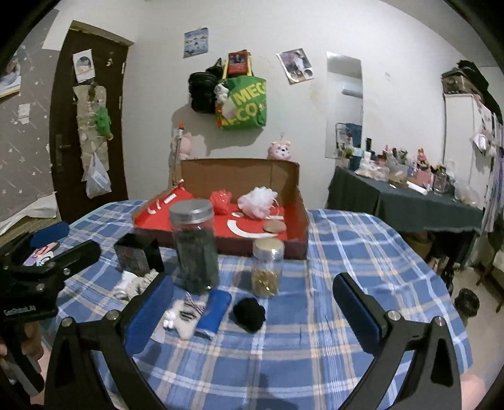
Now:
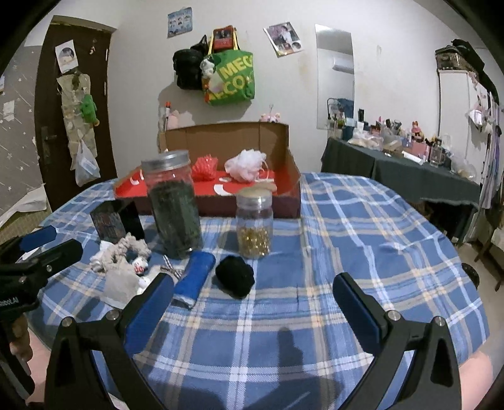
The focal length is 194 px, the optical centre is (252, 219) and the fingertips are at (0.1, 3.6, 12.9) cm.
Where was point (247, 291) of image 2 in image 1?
[259, 327]
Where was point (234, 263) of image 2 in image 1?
[249, 304]
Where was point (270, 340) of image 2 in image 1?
[276, 366]
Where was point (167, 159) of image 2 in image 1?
[194, 213]
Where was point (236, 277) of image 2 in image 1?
[251, 316]
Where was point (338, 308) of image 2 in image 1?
[333, 342]
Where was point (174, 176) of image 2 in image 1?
[199, 228]
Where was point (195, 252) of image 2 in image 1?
[214, 291]
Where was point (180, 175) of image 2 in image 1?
[204, 227]
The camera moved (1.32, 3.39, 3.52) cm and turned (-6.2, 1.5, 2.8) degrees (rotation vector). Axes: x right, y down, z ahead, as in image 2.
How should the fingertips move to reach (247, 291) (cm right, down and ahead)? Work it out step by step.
In image 1: (259, 327)
Lens distortion: too large to triangulate
Estimated depth ≈ 17.7 cm
Right of the camera ≈ -0.5 cm
Down from the camera ≈ 7.0 cm
Offset = (right, down, depth) - fingertips = (-0.5, 7.0, 17.7) - (0.1, 3.6, 12.9) = (-0.6, 3.4, 4.8) cm
If I closed now, would that point be between the fingertips? no
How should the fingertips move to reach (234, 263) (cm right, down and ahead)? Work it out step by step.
In image 1: (249, 304)
Lens distortion: too large to triangulate
Estimated depth ≈ 18.6 cm
Right of the camera = (x - centre x) × depth / focal length = (234 - 252) × 18.6 / 194 = -1.7 cm
Down from the camera = (y - centre y) × depth / focal length = (263 - 219) × 18.6 / 194 = 4.2 cm
Offset = (right, down, depth) - fingertips = (-1.7, 4.2, 18.6) - (0.1, 3.6, 12.9) = (-1.8, 0.6, 5.7) cm
If I closed now, would that point be between the fingertips? no
